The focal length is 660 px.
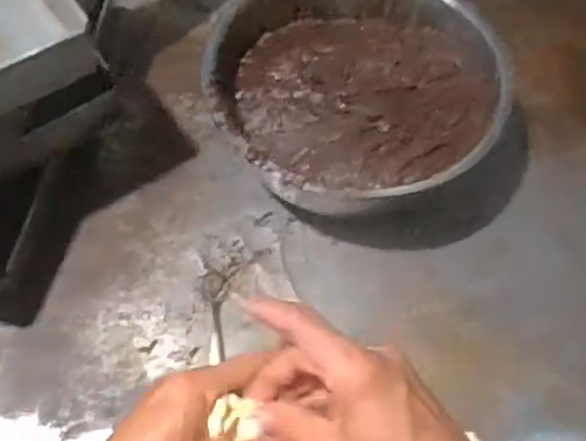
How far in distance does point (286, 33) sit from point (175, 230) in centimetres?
29.2

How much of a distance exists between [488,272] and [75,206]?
49.7 centimetres

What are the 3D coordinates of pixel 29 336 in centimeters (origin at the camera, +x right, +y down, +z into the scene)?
(-28.6, 12.6, 73.2)

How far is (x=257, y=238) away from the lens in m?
0.79

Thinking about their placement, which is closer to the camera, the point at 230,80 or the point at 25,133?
the point at 25,133

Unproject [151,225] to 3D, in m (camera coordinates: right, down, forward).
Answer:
(-0.169, 0.006, 0.800)

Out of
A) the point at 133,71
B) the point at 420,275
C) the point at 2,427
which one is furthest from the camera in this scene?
the point at 133,71

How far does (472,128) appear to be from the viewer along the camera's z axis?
2.509ft

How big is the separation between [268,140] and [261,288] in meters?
0.17

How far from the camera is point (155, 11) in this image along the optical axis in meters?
1.01

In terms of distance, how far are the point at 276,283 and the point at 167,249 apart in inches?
5.33

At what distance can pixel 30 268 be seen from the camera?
0.73 metres

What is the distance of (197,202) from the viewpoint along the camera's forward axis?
814mm

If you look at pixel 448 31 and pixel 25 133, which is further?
pixel 448 31

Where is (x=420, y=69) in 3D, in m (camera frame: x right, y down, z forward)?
(0.157, -0.185, 0.813)

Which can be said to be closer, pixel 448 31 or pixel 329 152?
pixel 329 152

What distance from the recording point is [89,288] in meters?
0.76

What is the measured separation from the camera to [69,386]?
0.70 meters

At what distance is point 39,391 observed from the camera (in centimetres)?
69.8

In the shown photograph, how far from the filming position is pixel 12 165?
0.69 m

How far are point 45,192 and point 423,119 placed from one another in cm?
43.7

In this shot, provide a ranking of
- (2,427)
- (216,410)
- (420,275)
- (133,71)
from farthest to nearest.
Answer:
(133,71) > (420,275) > (2,427) > (216,410)

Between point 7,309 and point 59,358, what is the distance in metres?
0.08
